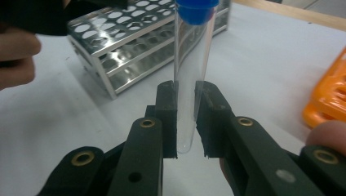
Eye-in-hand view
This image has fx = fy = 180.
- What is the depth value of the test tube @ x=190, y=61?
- approx. 61 mm
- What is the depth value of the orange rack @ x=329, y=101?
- approx. 149 mm
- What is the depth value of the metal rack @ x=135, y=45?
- approx. 228 mm
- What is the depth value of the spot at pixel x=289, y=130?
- approx. 186 mm
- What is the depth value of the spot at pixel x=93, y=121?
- approx. 215 mm
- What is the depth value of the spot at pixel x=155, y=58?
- approx. 252 mm
